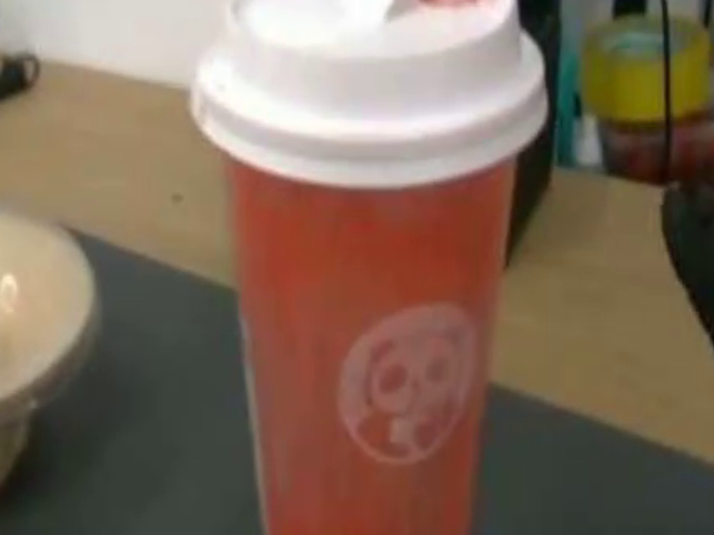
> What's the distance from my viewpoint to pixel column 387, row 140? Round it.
The depth is 17 centimeters.
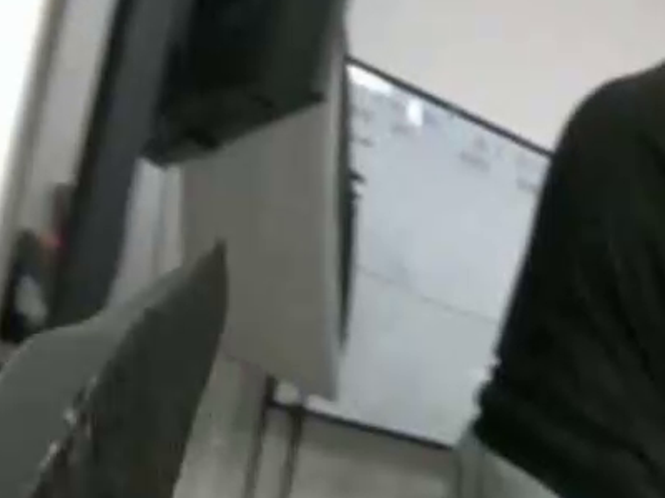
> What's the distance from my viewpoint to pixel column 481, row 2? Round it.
The depth is 314 centimeters.
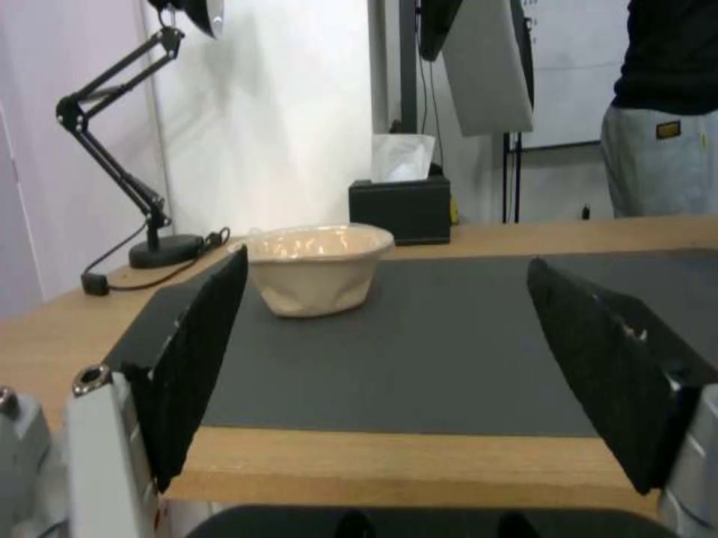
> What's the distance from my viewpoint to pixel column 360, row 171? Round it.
The depth is 86 centimeters.
